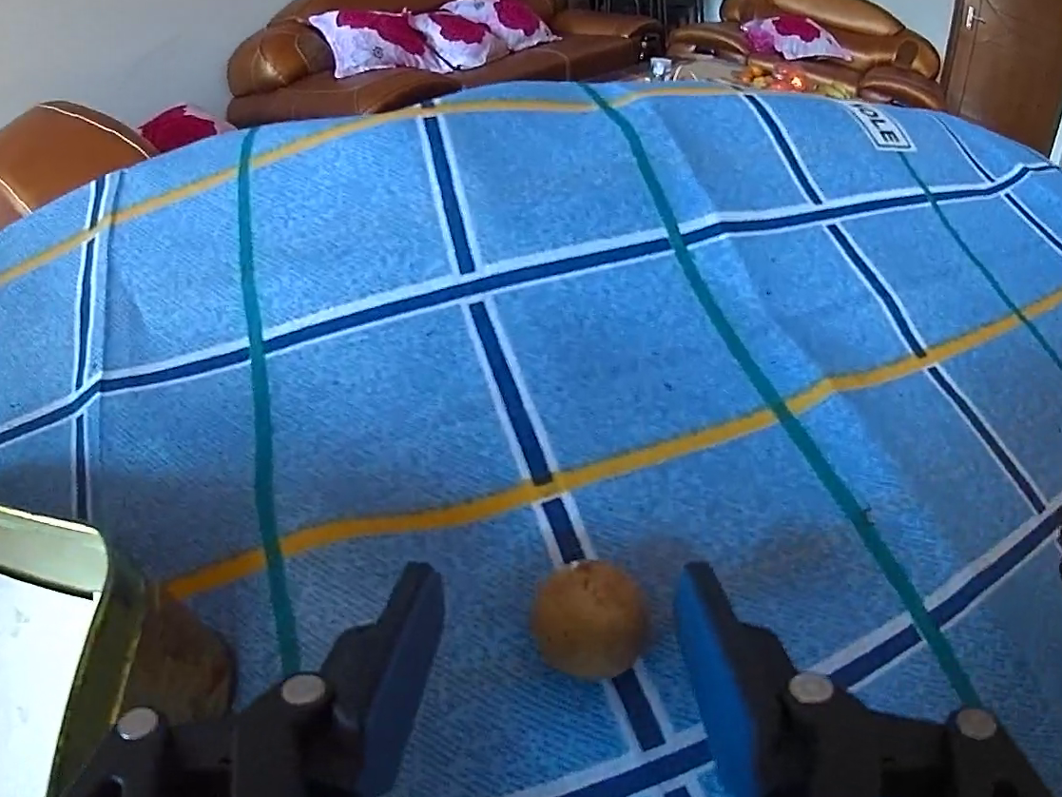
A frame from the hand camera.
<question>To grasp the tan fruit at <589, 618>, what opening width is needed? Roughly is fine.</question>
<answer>About 1 inch.</answer>
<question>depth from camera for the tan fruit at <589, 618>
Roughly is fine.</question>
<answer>About 5 inches.</answer>
